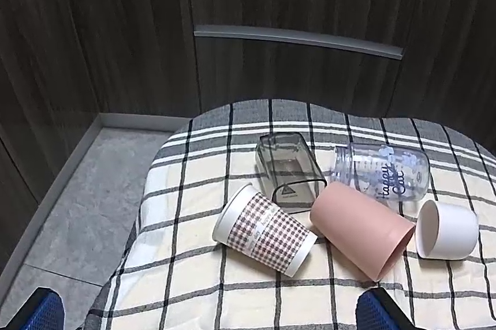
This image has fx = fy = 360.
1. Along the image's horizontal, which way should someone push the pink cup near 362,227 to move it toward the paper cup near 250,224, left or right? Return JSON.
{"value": "left"}
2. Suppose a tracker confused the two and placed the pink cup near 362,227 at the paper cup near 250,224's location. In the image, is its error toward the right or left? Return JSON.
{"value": "left"}
